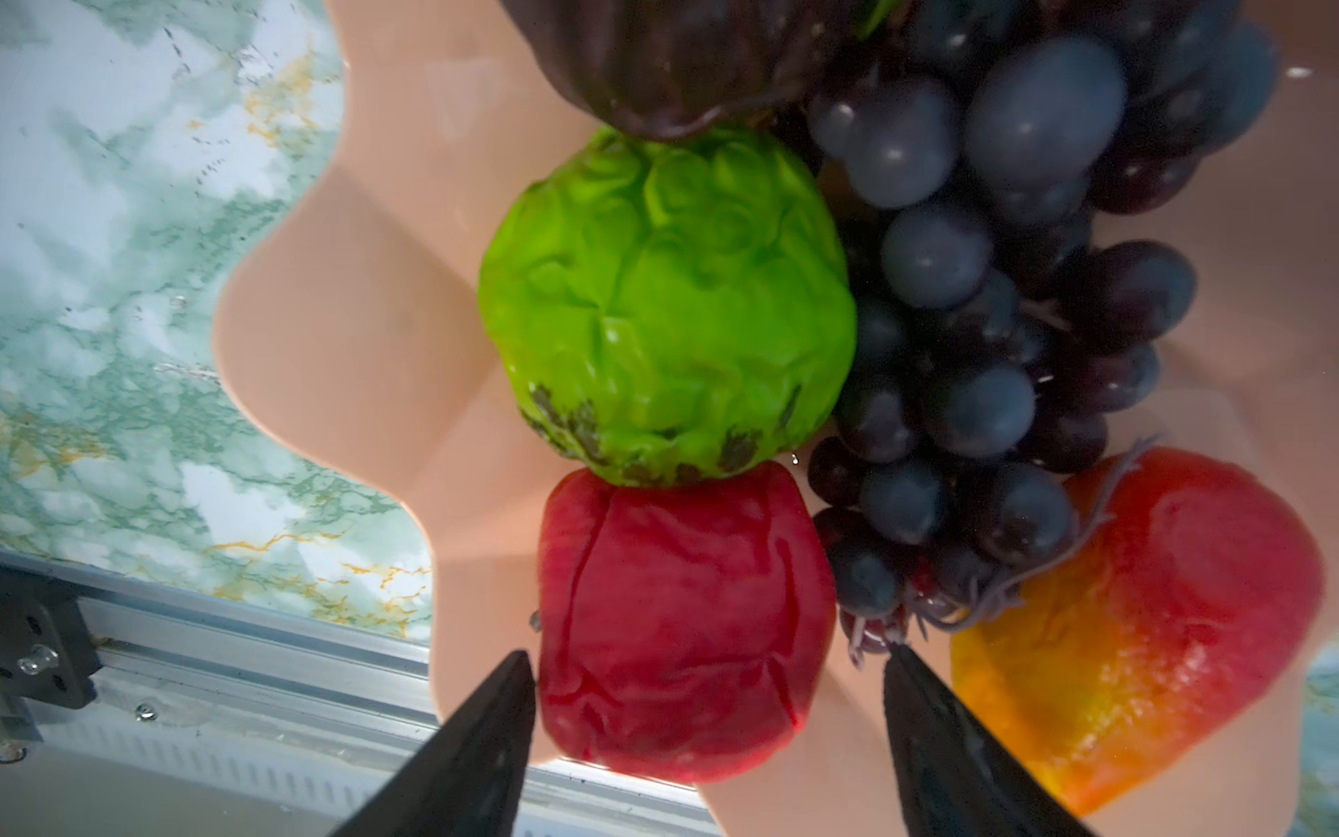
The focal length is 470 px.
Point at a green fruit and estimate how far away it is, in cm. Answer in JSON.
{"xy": [667, 304], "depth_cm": 6.8}
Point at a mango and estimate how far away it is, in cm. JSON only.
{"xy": [1174, 616], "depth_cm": 8.4}
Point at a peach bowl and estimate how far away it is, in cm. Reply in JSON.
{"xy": [347, 326], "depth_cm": 10.1}
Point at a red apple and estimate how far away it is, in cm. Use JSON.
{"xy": [681, 623], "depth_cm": 8.0}
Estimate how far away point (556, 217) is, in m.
0.073
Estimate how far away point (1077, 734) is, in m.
0.089
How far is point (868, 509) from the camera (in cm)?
9.9
